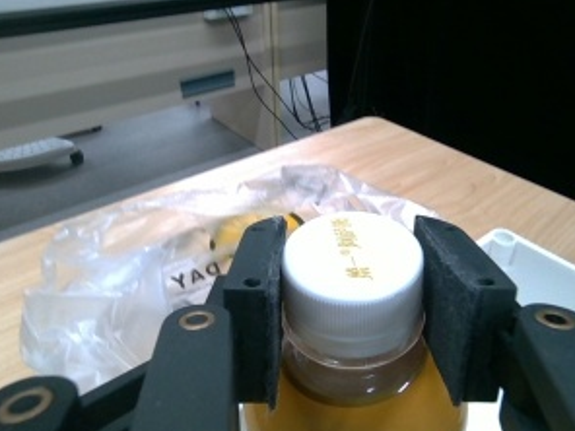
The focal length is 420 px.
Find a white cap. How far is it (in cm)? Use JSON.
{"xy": [352, 259], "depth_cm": 8.8}
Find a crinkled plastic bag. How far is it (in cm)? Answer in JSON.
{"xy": [135, 261], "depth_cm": 33.0}
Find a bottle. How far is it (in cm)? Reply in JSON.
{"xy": [366, 406], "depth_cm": 8.5}
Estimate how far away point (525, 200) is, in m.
0.509
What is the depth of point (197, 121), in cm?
217.2
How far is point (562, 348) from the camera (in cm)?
6.0
